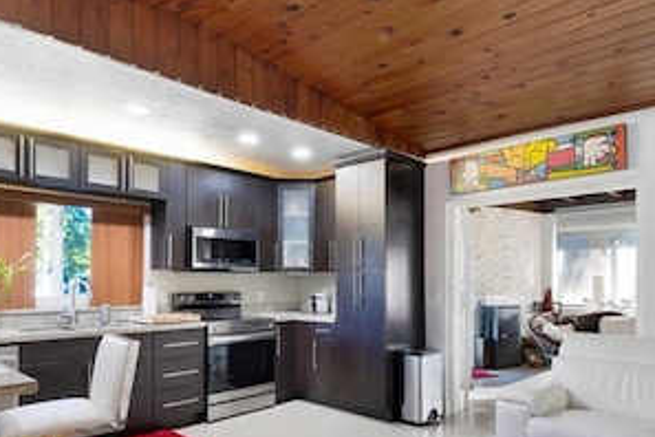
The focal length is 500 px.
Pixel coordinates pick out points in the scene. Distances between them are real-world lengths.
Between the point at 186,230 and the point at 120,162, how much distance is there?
2.57 feet

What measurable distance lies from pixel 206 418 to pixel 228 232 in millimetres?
1723

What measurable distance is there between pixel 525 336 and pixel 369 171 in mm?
4412

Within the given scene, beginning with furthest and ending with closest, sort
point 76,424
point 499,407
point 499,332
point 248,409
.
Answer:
point 499,332, point 248,409, point 499,407, point 76,424

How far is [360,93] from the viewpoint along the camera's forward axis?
11.7 feet

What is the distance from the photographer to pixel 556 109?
368 centimetres

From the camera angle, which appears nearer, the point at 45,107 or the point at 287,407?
the point at 45,107

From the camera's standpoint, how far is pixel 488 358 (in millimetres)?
6886

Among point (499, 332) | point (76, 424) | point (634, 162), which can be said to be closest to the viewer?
point (76, 424)

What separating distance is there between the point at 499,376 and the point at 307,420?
3.36 metres

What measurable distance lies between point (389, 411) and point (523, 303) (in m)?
4.16

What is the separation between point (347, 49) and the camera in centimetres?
295

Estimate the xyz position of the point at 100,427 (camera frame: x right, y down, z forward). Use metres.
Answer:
(-1.03, 0.97, 2.22)

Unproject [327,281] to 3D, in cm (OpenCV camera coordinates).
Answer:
(2, 77, 559)

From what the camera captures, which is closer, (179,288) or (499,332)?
(179,288)

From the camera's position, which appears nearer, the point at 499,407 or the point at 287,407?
the point at 499,407

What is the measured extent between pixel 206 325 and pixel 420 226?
219 centimetres

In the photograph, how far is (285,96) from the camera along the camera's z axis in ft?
10.9

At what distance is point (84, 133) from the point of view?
14.4ft

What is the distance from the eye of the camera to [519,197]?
4227 millimetres

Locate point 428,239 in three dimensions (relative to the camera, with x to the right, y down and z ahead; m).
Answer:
(1.00, 0.25, 4.79)

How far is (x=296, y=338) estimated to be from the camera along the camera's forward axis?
4.96 m

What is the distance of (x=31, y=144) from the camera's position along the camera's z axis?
12.9 ft
